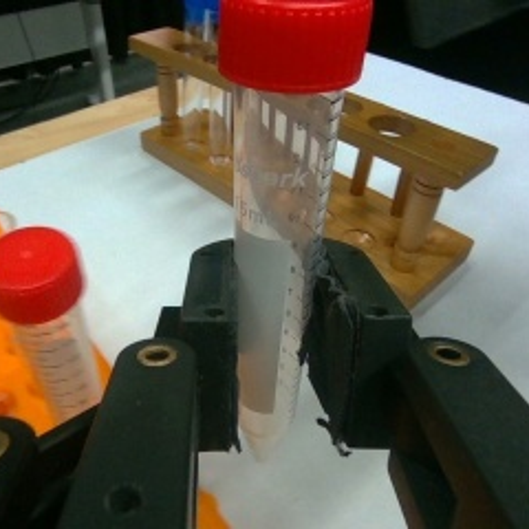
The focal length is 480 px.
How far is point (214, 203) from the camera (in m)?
0.326
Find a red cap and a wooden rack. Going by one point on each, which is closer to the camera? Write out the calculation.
Red cap: at (292, 40), depth ≈ 5.4 cm
Wooden rack: at (415, 247), depth ≈ 24.5 cm
Compare the depths: 5.4 < 24.5
Answer: red cap
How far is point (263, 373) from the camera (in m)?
0.095
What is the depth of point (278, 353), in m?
0.090
